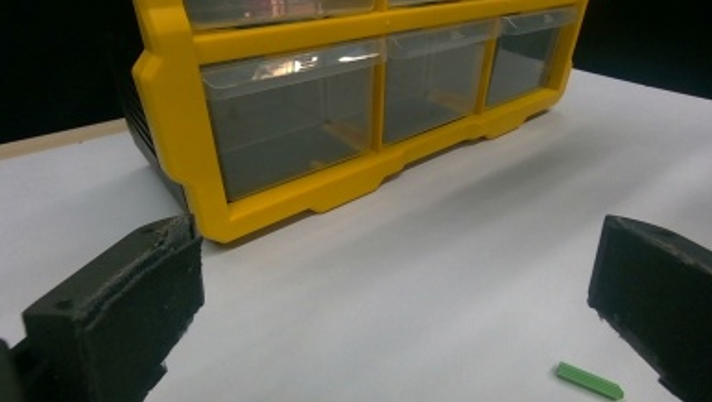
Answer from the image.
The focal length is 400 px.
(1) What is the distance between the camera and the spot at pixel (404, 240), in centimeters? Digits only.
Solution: 25.5
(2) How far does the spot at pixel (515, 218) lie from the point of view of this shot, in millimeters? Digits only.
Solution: 274
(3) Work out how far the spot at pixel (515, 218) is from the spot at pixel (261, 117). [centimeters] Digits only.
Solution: 18.0
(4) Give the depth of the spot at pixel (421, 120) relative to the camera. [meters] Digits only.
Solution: 0.318
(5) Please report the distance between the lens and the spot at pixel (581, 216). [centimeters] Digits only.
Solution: 27.8
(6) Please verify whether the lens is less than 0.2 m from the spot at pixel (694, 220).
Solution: no
